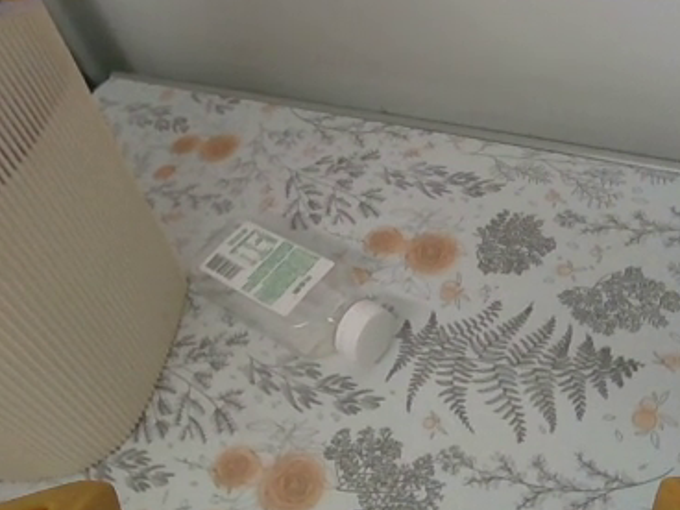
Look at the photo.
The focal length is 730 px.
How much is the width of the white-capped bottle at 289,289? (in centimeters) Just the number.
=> 6.7
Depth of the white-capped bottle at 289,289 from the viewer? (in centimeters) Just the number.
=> 49.2
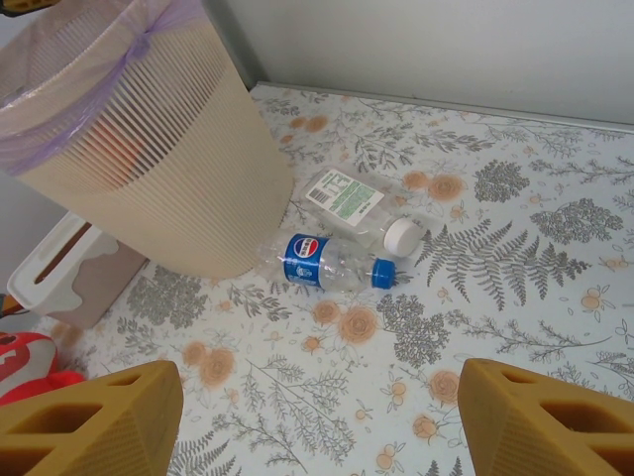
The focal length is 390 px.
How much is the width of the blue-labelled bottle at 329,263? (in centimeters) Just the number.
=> 5.3
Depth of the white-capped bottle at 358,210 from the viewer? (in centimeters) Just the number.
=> 44.2
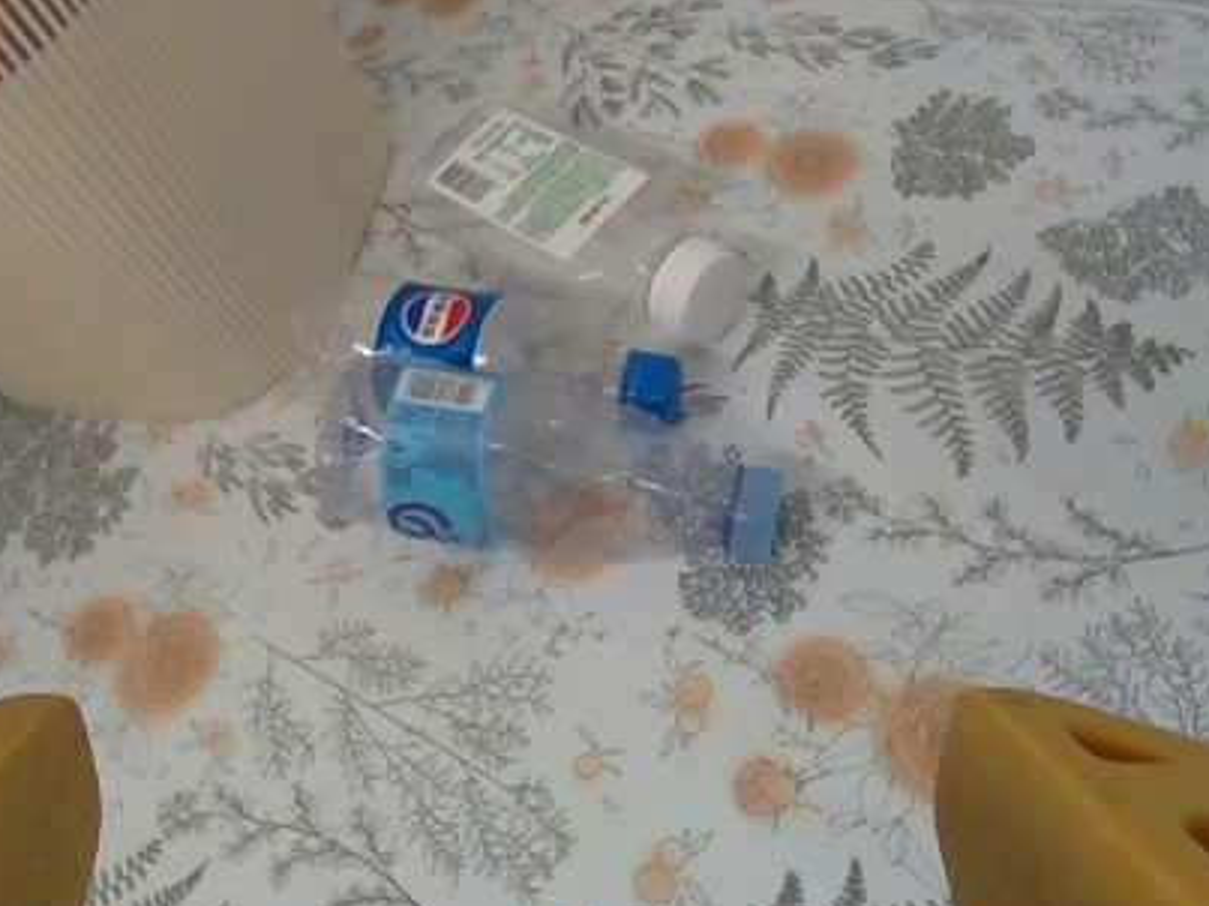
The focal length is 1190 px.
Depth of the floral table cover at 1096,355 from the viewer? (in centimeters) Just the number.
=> 41.7
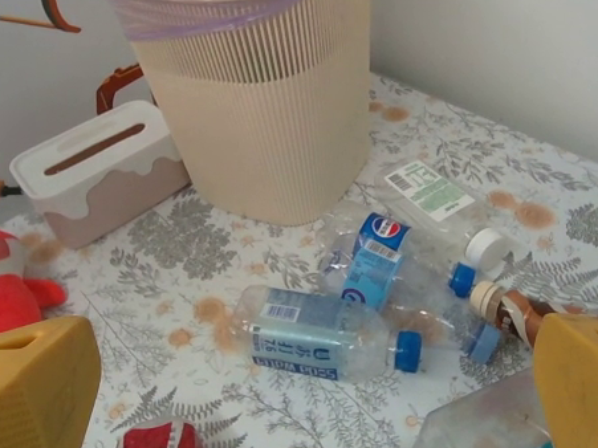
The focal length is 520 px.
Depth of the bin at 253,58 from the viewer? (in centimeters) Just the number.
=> 47.3
